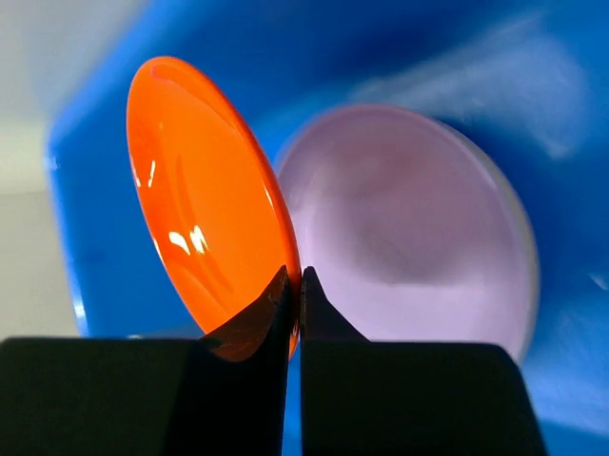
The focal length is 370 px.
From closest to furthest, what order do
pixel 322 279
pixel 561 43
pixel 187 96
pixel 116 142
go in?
pixel 187 96
pixel 561 43
pixel 322 279
pixel 116 142

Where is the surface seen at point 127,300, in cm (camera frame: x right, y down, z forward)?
(-19.4, 7.9, 38.7)

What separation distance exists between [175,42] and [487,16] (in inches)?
6.84

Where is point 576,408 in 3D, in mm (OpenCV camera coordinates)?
(149, 104, 210)

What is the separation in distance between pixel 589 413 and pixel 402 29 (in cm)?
24.2

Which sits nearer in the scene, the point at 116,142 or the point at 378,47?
the point at 378,47

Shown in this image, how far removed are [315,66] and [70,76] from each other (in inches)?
7.15

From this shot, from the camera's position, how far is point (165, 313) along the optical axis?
1.346ft

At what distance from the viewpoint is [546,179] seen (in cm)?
20.2

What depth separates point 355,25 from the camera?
210 mm

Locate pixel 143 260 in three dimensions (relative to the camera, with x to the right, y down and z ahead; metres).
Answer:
(-0.182, 0.038, 0.399)

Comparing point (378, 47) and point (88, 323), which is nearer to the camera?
point (378, 47)

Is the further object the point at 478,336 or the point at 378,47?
the point at 378,47

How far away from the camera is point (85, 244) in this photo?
366 mm

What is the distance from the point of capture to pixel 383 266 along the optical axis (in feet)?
0.841

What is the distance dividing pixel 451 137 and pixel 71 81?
0.277 metres

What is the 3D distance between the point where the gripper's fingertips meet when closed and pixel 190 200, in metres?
0.088

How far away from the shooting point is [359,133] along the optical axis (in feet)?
0.766

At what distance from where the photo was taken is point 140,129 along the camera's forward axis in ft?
0.648

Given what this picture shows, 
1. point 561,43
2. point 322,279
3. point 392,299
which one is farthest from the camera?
point 322,279

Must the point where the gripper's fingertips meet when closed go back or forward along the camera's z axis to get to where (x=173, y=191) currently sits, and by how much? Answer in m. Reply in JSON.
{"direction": "forward", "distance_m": 0.062}

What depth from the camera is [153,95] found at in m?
0.174

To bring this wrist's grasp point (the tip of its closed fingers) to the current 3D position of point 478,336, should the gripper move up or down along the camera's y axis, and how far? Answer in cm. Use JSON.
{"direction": "down", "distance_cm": 4.4}

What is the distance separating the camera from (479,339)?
8.19 inches

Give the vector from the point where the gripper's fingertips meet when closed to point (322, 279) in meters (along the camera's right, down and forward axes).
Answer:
(0.013, 0.024, 0.147)

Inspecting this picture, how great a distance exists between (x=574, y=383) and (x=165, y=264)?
24.8 cm

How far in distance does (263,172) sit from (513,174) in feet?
0.526
